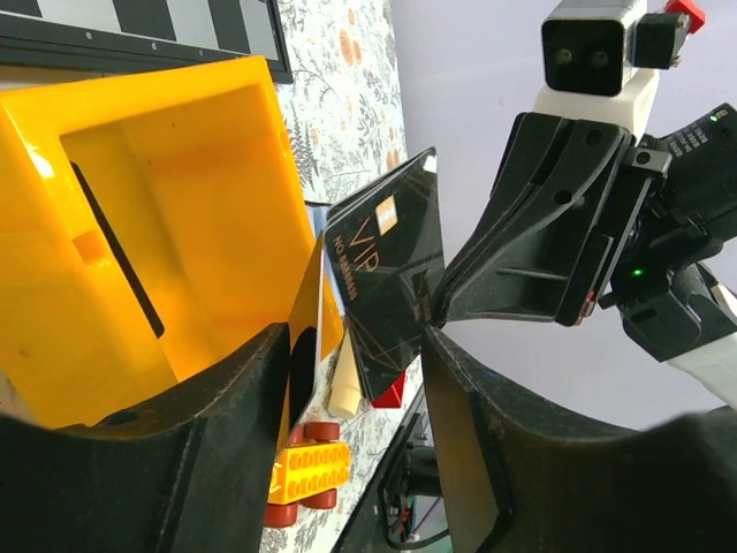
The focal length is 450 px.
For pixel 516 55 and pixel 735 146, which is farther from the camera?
pixel 516 55

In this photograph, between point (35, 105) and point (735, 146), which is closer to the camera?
point (35, 105)

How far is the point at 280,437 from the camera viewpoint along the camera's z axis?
0.137m

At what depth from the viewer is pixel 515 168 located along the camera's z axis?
0.754 feet

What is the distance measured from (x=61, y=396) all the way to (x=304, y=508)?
0.842 feet

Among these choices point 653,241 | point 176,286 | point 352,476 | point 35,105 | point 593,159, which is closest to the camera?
point 35,105

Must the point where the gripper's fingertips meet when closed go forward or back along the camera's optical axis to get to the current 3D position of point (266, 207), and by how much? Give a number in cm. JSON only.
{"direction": "forward", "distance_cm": 5.7}

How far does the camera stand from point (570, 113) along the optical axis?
240mm

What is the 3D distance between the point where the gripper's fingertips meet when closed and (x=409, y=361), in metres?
0.049

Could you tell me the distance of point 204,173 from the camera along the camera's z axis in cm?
20.7

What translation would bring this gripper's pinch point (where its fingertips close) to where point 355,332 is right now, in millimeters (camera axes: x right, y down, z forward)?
(0, 0, 6)

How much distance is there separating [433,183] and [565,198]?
90mm

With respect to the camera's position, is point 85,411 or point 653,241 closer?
point 85,411

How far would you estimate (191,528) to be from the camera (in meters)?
0.068

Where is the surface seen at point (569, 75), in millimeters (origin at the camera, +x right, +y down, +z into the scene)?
(111, -108, 236)

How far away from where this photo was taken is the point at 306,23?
0.413 meters

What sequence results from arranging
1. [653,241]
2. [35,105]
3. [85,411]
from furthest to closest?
1. [653,241]
2. [85,411]
3. [35,105]

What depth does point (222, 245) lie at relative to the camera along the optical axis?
22.4cm

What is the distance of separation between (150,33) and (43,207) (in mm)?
146

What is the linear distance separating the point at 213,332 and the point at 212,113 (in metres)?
0.119

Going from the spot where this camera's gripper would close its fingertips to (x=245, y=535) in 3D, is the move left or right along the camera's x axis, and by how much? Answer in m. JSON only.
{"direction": "left", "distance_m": 0.022}

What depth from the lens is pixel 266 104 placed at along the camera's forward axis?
7.26 inches

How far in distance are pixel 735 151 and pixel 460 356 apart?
0.790 feet

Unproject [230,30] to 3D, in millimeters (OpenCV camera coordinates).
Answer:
(-76, -147, 262)

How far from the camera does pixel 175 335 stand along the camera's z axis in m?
0.229

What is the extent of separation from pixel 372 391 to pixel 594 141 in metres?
0.159

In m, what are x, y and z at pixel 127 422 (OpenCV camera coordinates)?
(-0.036, 0.022, 0.070)
